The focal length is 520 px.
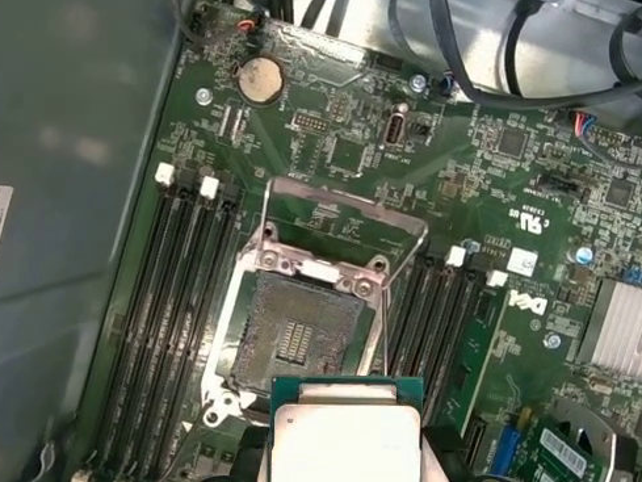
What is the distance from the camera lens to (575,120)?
0.776ft

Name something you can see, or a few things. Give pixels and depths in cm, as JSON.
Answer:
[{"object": "bare socket", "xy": [297, 335], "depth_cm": 25.0}, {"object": "green motherboard", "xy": [529, 319], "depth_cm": 25.8}]

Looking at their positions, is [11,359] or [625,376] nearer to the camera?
[11,359]

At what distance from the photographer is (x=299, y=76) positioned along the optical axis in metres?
0.249

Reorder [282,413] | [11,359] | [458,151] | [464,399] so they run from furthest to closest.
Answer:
1. [458,151]
2. [464,399]
3. [11,359]
4. [282,413]

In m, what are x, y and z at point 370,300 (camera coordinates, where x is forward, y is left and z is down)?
(0.251, -0.024, 0.028)

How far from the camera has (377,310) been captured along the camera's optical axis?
0.252 metres

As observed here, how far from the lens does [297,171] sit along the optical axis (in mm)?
251

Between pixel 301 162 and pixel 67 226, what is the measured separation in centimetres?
10.9

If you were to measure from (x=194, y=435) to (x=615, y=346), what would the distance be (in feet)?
0.684

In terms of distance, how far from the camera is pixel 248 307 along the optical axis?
0.821 feet

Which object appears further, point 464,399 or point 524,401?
point 524,401

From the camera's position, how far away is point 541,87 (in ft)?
0.874

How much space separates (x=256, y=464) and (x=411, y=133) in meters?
0.170

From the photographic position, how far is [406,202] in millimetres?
253

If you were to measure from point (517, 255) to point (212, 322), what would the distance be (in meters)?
0.153

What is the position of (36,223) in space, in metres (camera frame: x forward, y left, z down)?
(0.165, 0.091, -0.005)

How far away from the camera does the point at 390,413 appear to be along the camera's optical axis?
15.1 centimetres
